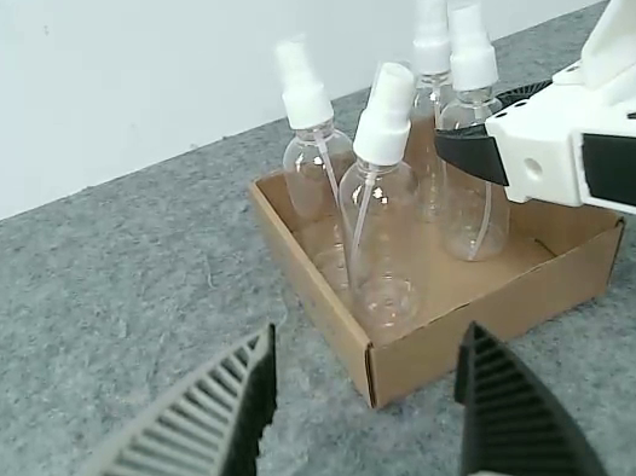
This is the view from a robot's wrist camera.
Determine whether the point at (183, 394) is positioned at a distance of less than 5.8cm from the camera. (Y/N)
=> N.
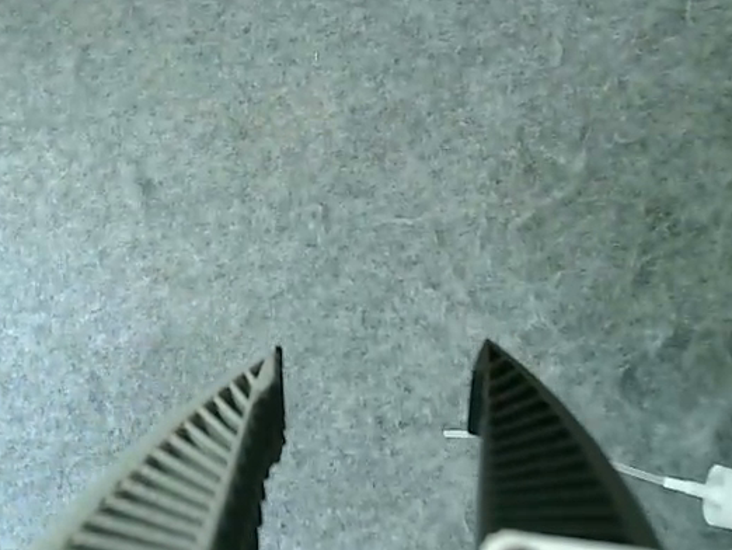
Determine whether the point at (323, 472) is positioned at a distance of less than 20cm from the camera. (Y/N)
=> N.
